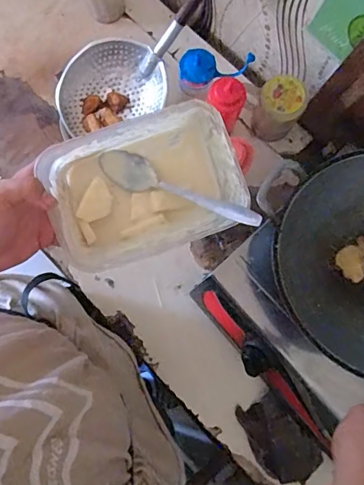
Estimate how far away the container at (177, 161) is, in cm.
41.9
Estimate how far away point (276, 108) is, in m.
0.74
